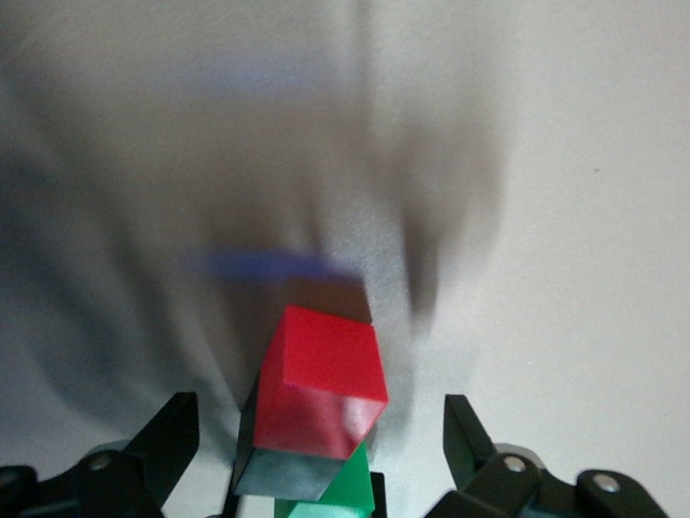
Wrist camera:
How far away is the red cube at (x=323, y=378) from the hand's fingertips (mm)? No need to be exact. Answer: Approx. 51 mm
